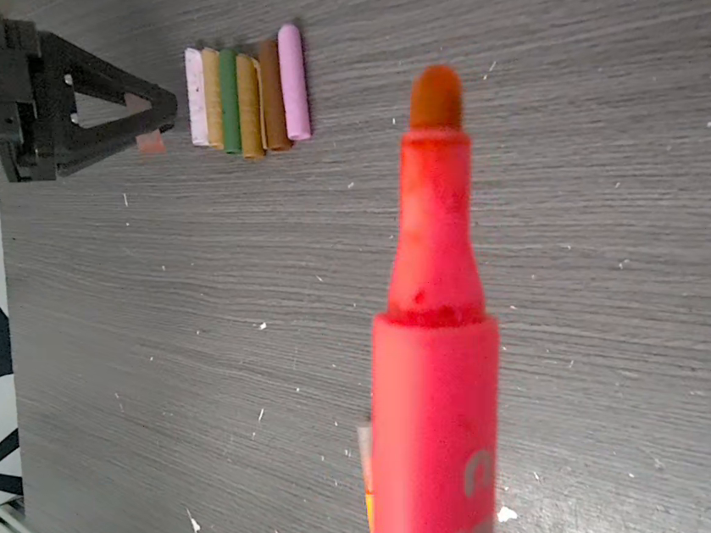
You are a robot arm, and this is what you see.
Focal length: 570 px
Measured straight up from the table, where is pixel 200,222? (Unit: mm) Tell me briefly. Measured up from the table, pixel 200,222 is at 0 mm.
